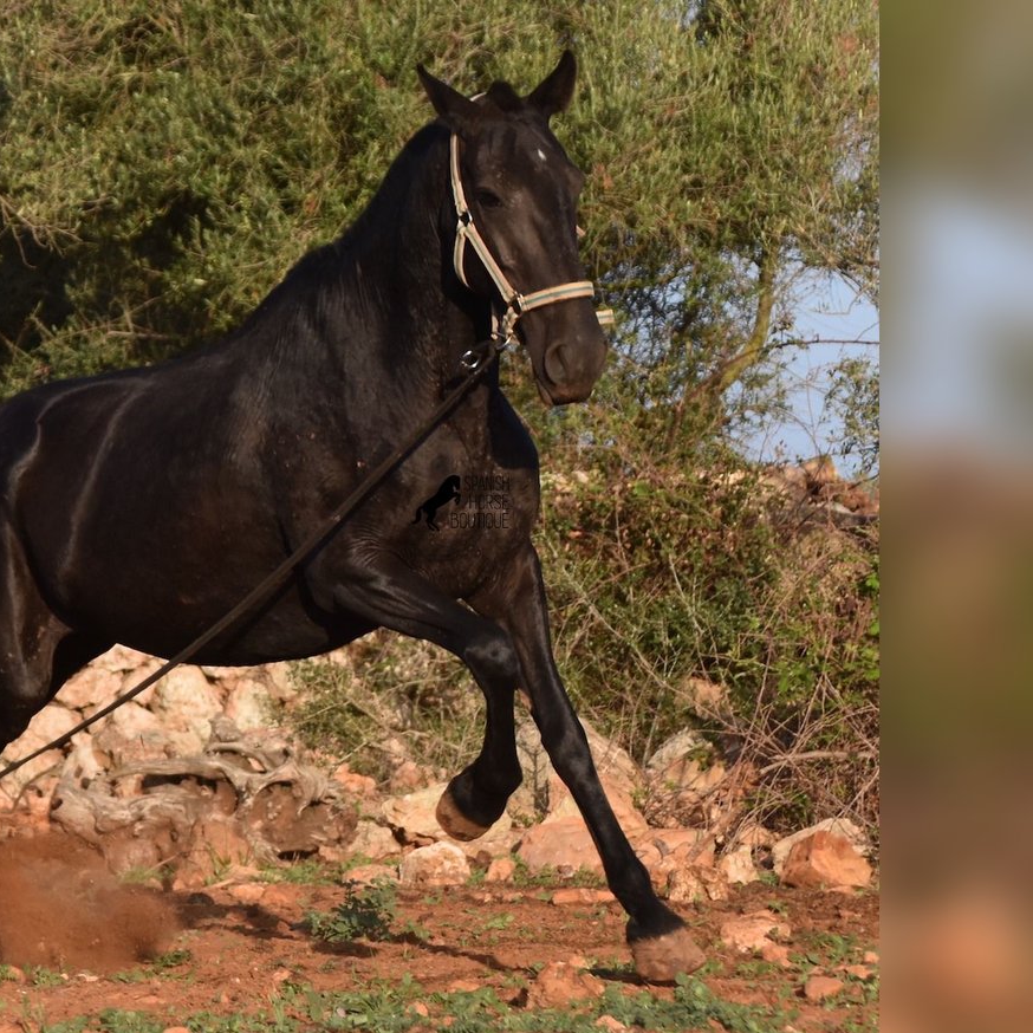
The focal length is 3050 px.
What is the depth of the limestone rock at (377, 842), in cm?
1617.2
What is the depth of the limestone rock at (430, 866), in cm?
1446.9
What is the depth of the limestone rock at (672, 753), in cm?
1675.0
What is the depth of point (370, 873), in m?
14.836
